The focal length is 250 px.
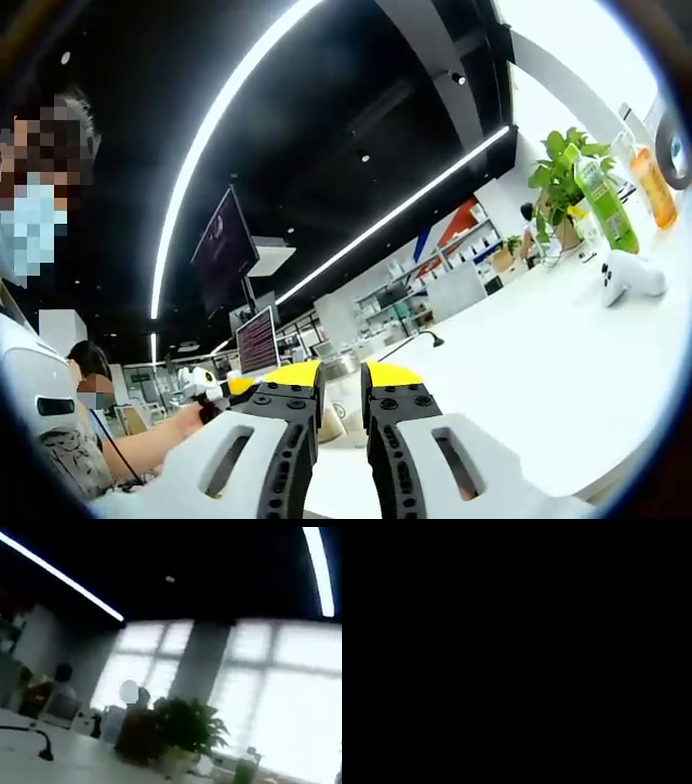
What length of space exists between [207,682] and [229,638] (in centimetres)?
67.8

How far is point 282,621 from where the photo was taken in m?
2.898

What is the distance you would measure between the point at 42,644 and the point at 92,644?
1.120 m

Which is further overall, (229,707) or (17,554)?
(17,554)

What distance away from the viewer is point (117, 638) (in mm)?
4802

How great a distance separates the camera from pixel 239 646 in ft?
10.262

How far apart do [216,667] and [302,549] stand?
1799 millimetres

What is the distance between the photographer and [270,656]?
279.4cm

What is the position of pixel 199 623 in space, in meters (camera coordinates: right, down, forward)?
(0.424, -0.487, 3.700)

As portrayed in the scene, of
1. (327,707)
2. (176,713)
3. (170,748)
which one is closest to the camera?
(170,748)

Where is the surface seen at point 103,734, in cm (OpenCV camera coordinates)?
(-37.3, 42.7, 127.1)

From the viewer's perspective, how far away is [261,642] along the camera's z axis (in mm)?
2951

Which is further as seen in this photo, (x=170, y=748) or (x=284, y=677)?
(x=284, y=677)

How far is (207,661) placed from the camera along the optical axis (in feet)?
10.737

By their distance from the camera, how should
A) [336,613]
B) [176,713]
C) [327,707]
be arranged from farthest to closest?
[336,613] → [327,707] → [176,713]

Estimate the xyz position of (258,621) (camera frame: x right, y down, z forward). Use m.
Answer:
(1.145, -0.482, 3.115)

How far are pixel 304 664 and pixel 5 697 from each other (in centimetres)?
277.3

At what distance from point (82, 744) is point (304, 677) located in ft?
7.752

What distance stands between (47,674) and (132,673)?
222.7 centimetres

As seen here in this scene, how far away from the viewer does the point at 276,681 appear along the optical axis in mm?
2607

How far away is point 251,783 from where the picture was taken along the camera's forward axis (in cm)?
66.3

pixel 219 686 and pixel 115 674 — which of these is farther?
pixel 115 674

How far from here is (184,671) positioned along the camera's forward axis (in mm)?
3440
